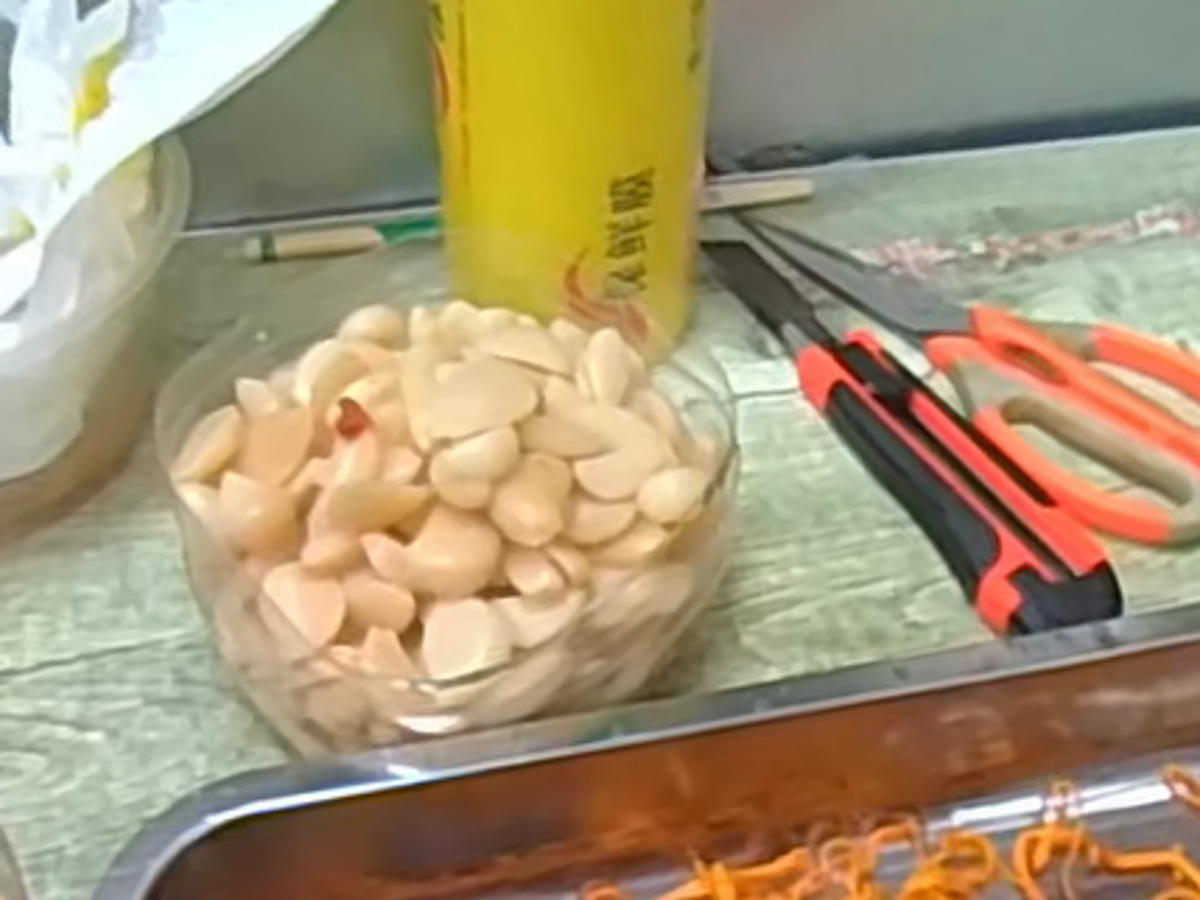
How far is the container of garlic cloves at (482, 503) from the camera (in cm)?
46.9
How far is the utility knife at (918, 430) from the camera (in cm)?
54.1
